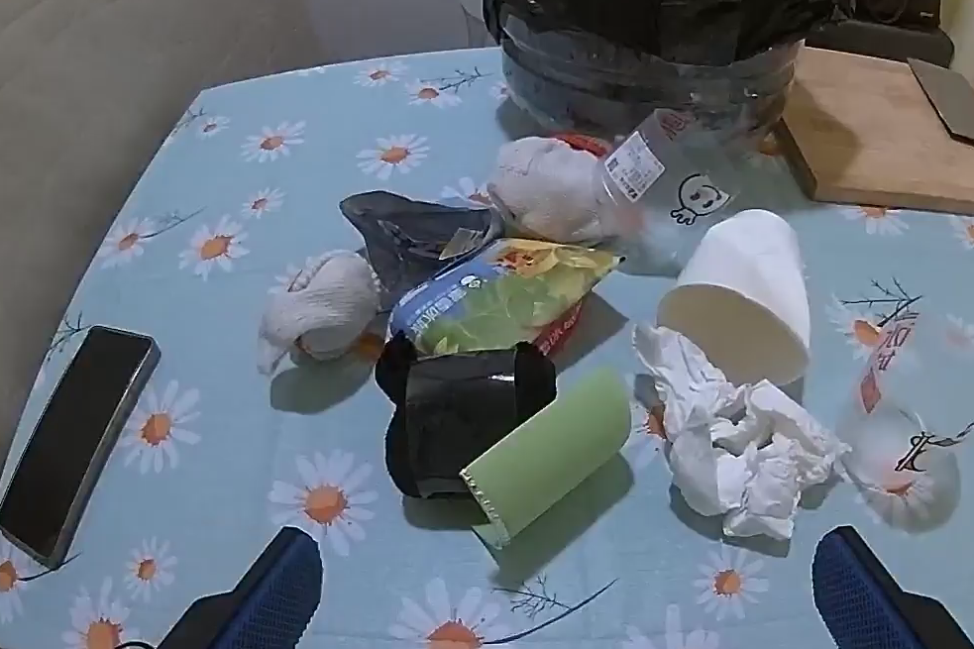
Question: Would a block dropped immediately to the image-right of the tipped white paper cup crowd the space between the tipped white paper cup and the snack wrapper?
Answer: No.

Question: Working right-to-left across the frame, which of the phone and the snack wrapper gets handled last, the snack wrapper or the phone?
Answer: The phone.

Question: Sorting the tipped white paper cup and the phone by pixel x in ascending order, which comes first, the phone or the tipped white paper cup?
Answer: The phone.

